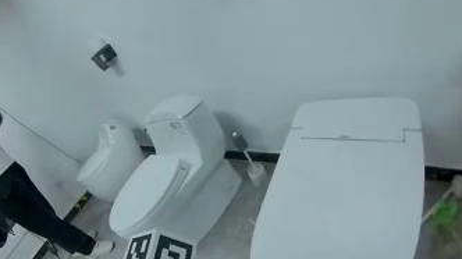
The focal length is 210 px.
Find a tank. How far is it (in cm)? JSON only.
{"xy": [181, 126], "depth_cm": 97.2}
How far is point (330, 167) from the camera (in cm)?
51.4
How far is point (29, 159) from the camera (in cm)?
201.8
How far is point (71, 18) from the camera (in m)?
1.246
